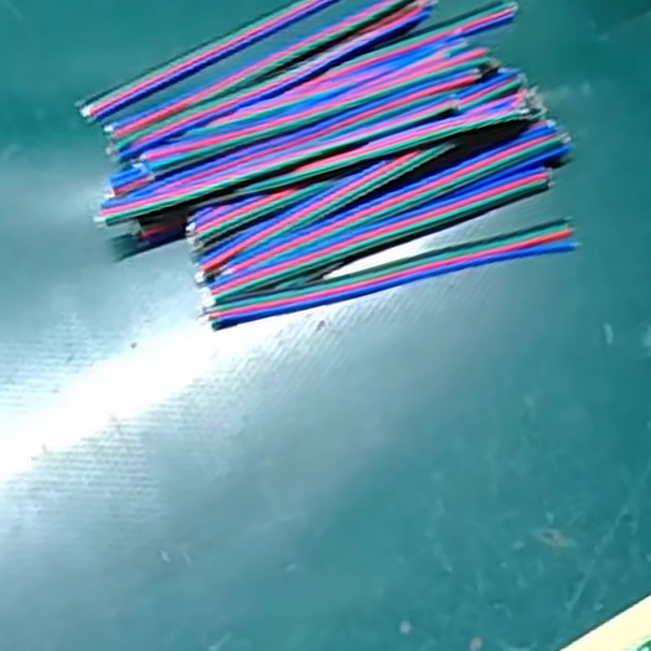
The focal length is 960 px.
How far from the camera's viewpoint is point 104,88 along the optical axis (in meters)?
0.264

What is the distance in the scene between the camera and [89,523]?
224 millimetres

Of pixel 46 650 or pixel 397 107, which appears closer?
pixel 46 650

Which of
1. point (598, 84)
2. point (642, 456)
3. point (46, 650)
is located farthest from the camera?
point (598, 84)

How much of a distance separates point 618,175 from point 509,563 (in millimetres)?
108

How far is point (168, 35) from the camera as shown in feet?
0.895

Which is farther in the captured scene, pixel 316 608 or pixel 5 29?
pixel 5 29

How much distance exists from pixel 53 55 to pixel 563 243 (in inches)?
5.78

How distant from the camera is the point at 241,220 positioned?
0.244 metres

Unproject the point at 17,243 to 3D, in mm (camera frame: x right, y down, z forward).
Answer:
(-78, -21, 249)

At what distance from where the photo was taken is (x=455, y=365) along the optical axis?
241 millimetres

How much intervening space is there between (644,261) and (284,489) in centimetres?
11.2

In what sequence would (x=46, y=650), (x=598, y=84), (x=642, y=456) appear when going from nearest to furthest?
1. (x=46, y=650)
2. (x=642, y=456)
3. (x=598, y=84)

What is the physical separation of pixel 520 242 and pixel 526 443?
0.054 metres

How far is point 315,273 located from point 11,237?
0.257 ft

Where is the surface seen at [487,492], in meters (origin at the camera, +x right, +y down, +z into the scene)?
(0.039, 0.040, 0.231)

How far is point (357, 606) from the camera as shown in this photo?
0.721 ft

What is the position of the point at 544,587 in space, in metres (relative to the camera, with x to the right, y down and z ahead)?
(0.052, 0.061, 0.223)

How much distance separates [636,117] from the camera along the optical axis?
0.873ft

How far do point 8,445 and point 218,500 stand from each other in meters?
0.052

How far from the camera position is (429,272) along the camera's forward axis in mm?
251

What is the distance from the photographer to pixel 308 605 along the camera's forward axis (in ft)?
0.718
